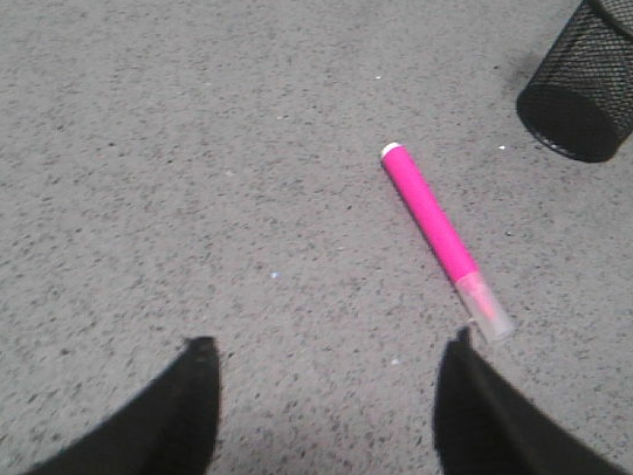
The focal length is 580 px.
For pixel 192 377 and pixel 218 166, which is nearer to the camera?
pixel 192 377

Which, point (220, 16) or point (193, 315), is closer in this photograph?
point (193, 315)

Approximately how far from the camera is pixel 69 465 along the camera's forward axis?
0.071m

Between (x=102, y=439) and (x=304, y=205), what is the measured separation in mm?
247

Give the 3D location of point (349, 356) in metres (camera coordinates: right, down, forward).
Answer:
(0.015, 0.055, 0.272)

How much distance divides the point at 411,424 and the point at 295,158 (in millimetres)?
161

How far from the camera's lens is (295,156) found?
0.339 m

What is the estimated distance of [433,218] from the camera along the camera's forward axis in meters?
0.319

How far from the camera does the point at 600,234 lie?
36.1cm

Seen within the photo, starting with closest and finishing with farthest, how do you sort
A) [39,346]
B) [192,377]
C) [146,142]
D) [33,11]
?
[192,377]
[39,346]
[146,142]
[33,11]

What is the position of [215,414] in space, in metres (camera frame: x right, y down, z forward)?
(-0.018, 0.032, 0.107)

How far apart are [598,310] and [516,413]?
10.69 inches

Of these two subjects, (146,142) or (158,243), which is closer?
(158,243)

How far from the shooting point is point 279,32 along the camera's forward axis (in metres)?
0.408

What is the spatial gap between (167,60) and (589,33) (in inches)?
10.27

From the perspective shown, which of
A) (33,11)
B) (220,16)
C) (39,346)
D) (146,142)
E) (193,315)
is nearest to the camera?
(39,346)

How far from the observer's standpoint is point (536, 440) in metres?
0.079

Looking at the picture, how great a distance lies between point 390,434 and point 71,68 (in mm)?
266

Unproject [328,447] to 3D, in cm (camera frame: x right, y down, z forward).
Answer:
(0.5, 8.8, 24.6)

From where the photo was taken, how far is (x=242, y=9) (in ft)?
1.352

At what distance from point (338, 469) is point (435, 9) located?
0.382 meters

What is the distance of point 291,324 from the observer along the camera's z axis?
27.5 centimetres

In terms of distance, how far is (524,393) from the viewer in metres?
0.282
